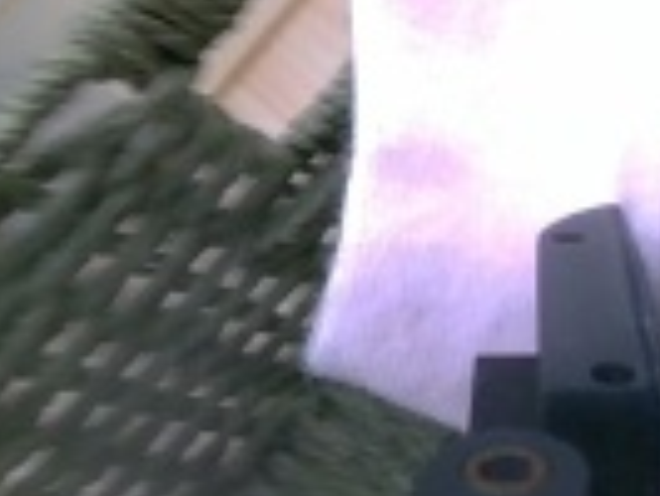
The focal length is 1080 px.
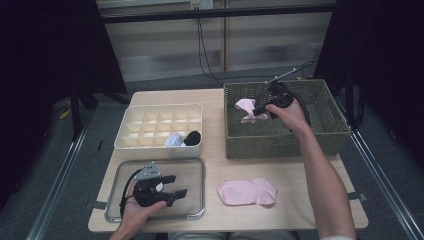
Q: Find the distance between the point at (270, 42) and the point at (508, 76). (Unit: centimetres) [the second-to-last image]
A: About 18.7 cm.
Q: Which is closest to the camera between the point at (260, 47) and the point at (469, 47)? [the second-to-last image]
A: The point at (469, 47).
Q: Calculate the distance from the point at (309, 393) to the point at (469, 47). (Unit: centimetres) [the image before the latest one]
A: About 13.4 cm.
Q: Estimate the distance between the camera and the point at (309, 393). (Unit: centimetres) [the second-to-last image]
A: About 25.0 cm.
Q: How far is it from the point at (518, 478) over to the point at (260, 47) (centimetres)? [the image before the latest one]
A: About 25.1 cm.
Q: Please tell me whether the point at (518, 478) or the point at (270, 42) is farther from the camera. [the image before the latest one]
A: The point at (270, 42).
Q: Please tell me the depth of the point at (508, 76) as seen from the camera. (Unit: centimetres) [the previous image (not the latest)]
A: About 12.9 cm.
